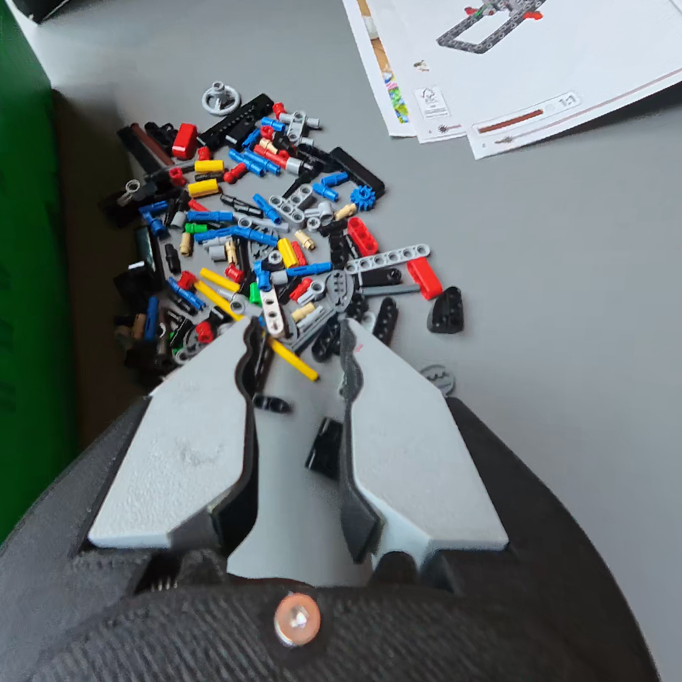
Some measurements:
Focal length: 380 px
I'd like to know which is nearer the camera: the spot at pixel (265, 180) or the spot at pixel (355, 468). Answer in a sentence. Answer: Comparing how far the spot at pixel (265, 180) and the spot at pixel (355, 468) are from the camera, the nearer is the spot at pixel (355, 468).
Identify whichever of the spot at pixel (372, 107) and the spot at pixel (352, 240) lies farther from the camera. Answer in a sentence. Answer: Between the spot at pixel (372, 107) and the spot at pixel (352, 240), the greater distance from the camera belongs to the spot at pixel (372, 107).
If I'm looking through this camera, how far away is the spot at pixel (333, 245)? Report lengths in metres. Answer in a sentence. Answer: By my estimate, the spot at pixel (333, 245) is 0.203 m from the camera.
